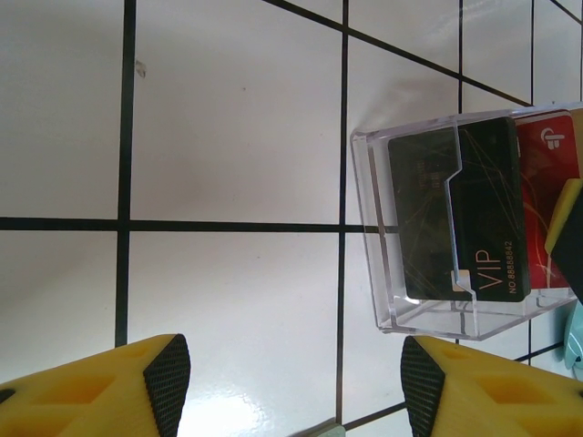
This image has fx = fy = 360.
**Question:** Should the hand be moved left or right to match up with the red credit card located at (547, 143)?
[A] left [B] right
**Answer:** B

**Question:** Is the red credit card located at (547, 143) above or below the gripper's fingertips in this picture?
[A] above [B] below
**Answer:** A

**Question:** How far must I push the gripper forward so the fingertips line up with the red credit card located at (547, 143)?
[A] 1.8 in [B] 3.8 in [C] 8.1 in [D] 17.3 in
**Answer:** B

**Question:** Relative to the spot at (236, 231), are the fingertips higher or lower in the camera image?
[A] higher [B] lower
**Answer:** B

